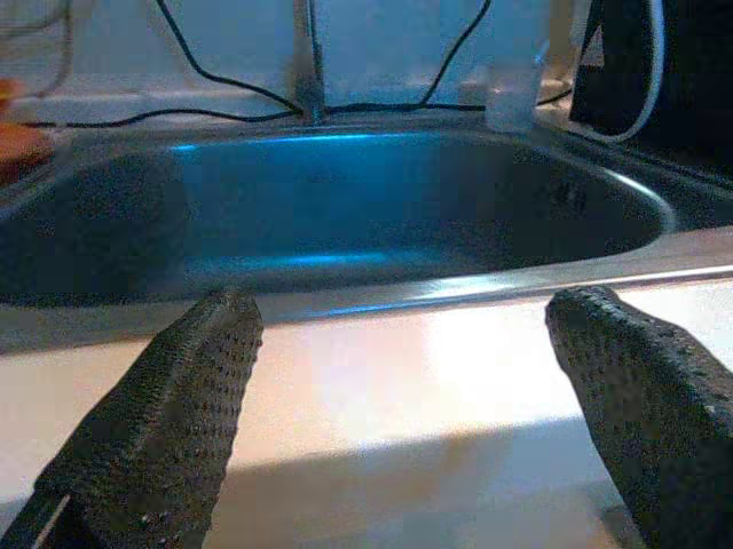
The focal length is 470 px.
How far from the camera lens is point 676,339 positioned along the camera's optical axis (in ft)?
0.232

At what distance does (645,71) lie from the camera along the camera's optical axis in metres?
0.421

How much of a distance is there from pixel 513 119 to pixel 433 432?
462 mm

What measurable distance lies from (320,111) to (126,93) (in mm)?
230

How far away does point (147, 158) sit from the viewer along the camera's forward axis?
47.4cm

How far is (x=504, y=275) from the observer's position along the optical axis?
218 millimetres

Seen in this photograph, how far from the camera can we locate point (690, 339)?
0.231 feet

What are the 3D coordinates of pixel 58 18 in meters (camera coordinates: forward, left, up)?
(0.492, 0.329, 0.271)

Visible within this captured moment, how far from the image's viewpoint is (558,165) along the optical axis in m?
0.441

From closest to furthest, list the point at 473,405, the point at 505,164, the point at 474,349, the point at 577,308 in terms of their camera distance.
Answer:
the point at 577,308 < the point at 473,405 < the point at 474,349 < the point at 505,164

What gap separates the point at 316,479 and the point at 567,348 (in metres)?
0.084

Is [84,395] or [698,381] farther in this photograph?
[84,395]

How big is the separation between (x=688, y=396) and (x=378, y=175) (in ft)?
1.634

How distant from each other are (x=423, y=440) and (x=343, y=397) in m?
0.029

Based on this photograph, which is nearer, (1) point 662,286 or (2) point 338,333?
(2) point 338,333

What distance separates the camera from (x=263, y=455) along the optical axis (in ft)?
0.429

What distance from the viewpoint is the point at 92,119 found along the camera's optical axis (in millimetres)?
543

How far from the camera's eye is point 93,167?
433 millimetres

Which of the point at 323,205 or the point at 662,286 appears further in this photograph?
the point at 323,205

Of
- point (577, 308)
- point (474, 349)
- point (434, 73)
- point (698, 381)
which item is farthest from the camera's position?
point (434, 73)

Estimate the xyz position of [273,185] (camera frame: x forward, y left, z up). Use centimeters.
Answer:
(52.8, 10.8, 9.9)

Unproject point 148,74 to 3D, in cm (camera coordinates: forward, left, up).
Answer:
(54.1, 25.7, 23.2)

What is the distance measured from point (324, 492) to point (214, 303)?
0.263 feet
